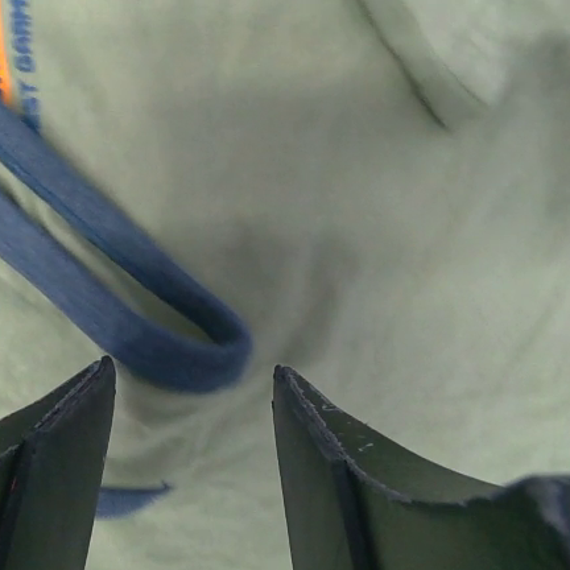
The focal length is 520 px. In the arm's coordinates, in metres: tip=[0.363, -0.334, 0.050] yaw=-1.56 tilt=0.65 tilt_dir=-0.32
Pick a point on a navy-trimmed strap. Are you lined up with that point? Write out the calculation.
Navy-trimmed strap: at (181, 363)
Going straight down, the gripper lands at: (182, 354)
Error right in the image: about 0.000 m
Error up in the image: about -0.003 m
Image right, in the arm's axes = (cos(yaw), sin(yaw)) = (cos(-1.56), sin(-1.56)) = (0.011, -1.000)
Image up, in the arm's axes = (-sin(yaw), cos(yaw)) = (1.000, 0.011)
Move = error right * image right + error up * image up = 0.000 * (0.011, -1.000) + (-0.003) * (1.000, 0.011) = (-0.003, 0.000) m
Target = tip + move = (0.363, -0.334) + (-0.003, 0.000) = (0.360, -0.334) m
Length of the move = sqrt((-0.003)^2 + 0.000^2) = 0.003 m
Lined up (within 0.02 m)? 0.003 < 0.02, so yes
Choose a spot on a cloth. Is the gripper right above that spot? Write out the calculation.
Cloth: at (445, 273)
Going straight down, the gripper lands at: (182, 354)
Error right in the image: about 0.103 m
Error up in the image: about 0.020 m
Image right, in the arm's axes = (cos(yaw), sin(yaw)) = (cos(-1.56), sin(-1.56)) = (0.011, -1.000)
Image up, in the arm's axes = (-sin(yaw), cos(yaw)) = (1.000, 0.011)
Move = error right * image right + error up * image up = 0.103 * (0.011, -1.000) + 0.020 * (1.000, 0.011) = (0.021, -0.103) m
Target = tip + move = (0.363, -0.334) + (0.021, -0.103) = (0.384, -0.437) m
Length of the move = sqrt(0.021^2 + (-0.103)^2) = 0.105 m
Lined up (within 0.02 m)? 0.105 >= 0.02, so no
